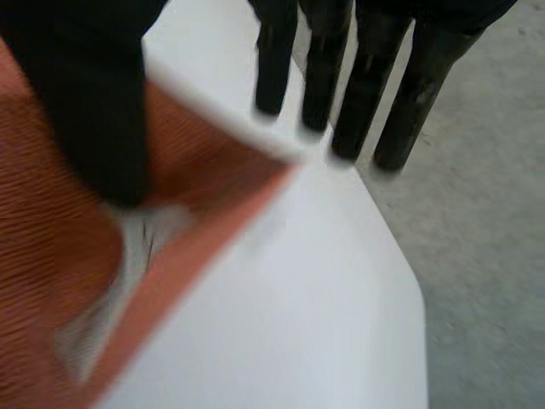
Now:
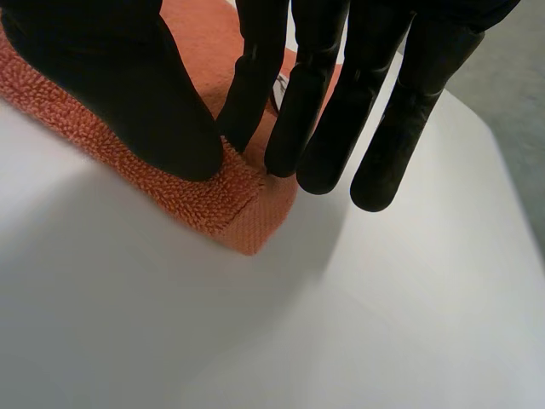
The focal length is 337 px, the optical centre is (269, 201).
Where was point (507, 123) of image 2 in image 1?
[440, 297]
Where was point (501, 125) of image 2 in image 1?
[434, 297]
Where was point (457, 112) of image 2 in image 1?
[400, 278]
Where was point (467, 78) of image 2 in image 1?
[419, 242]
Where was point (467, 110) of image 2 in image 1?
[409, 273]
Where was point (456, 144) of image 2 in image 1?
[389, 338]
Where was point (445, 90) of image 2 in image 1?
[396, 244]
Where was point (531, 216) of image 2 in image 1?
[431, 389]
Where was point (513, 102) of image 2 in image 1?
[450, 281]
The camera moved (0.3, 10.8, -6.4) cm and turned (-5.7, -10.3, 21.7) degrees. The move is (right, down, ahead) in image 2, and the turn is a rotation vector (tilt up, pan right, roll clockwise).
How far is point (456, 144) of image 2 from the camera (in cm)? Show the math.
Same point in image 1: (389, 338)
Lens distortion: small
Without the rotation = (389, 338) rotated by (5.7, 10.3, -21.7) degrees = (497, 244)
Parallax in y = 244 - 144 = 100 px
Pixels from centre = 244 - 201 = 43 px
Depth = (focal length * move down - pixels from centre * move ahead) / parallax = (337 * 10.8 - 43 * (-6.4)) / 100 = (3639.6 - (-275.2)) / 100 = 3914.8 / 100 = 39.1 cm
